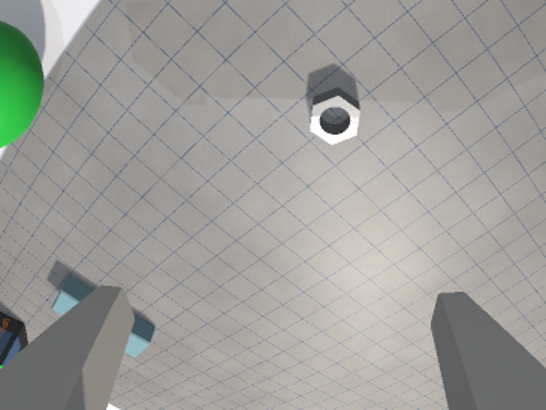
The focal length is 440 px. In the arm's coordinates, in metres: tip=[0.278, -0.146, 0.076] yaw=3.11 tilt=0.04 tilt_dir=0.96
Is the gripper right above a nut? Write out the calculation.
Nut: at (334, 129)
Spot straight below the gripper: (295, 155)
Error right in the picture ≈ 0.016 m
Error up in the picture ≈ 0.017 m
Picture right, in the arm's axes = (cos(yaw), sin(yaw)) = (cos(3.11), sin(3.11)) = (-1.000, 0.032)
Picture up, in the arm's axes = (-sin(yaw), cos(yaw)) = (-0.032, -1.000)
Move = error right · picture right + error up · picture up = 0.016 · (-1.000, 0.032) + 0.017 · (-0.032, -1.000) = (-0.017, -0.016) m
Goal = tip + move = (0.278, -0.146) + (-0.017, -0.016) = (0.261, -0.162) m
Distance to move = √((-0.017)² + (-0.016)²) = 0.023 m
Lined up (within 0.02 m)? 0.023 ≥ 0.02, so no
